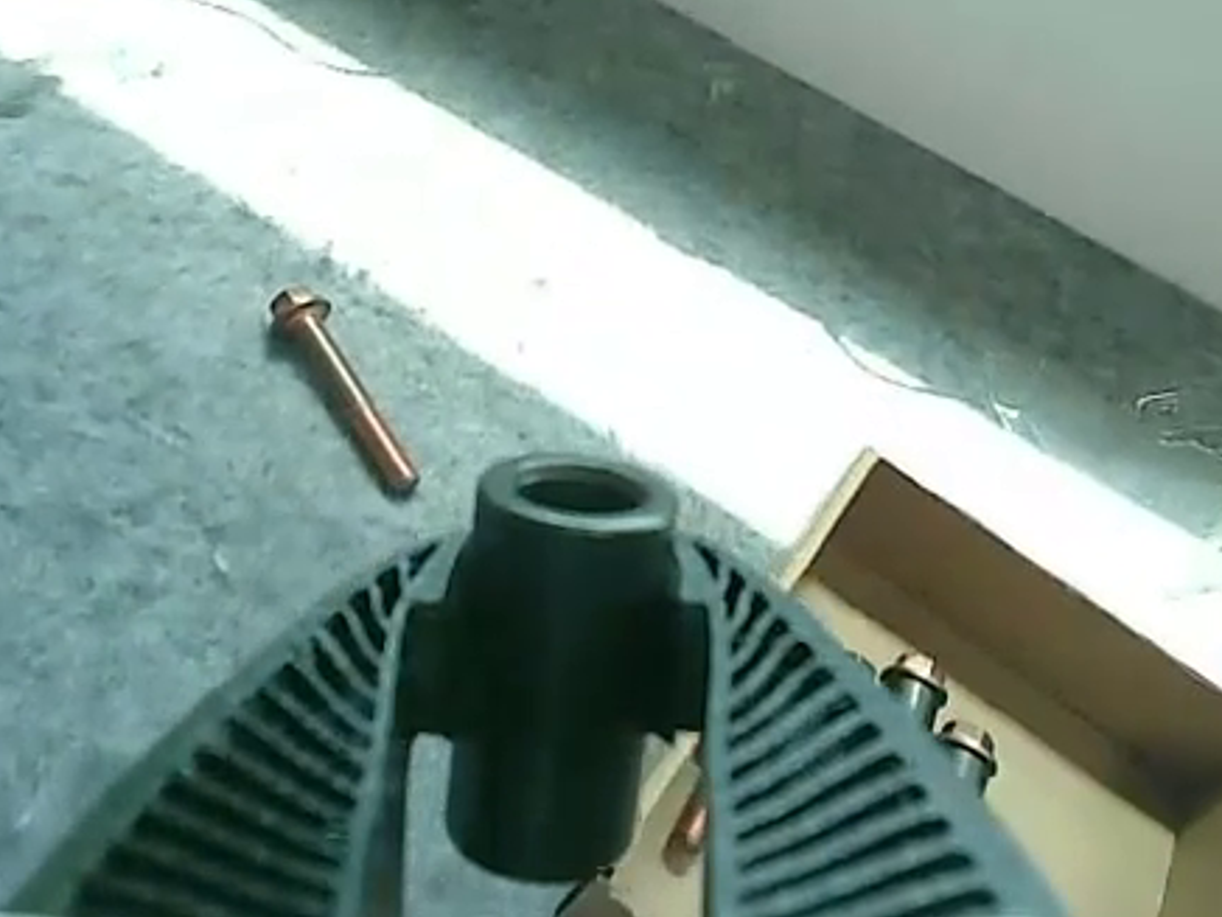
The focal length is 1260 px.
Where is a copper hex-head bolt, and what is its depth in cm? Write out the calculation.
Location: (301, 312)
Edge pixels: (283, 288), (416, 483)
Size in the image = sqrt((416 - 283)^2 + (483 - 288)^2) = 236 px
Real size ≈ 7.5 cm
Depth = focal length * real size / size in the image = 1260 * 7.5 / 236 = 40.0 cm
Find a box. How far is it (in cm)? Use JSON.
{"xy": [1147, 789], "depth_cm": 39.1}
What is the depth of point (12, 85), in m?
0.44
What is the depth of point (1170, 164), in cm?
51.5
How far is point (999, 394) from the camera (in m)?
0.48
